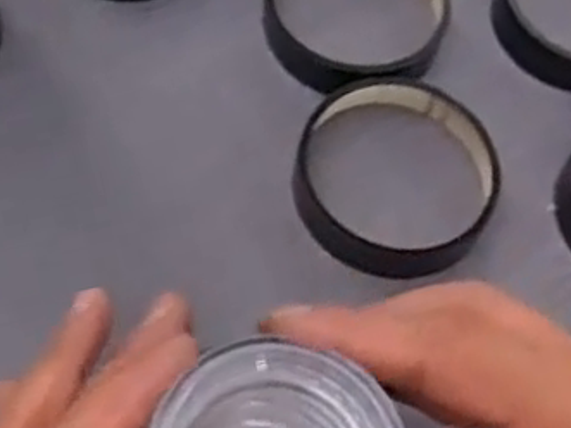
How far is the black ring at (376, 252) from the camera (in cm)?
37.1
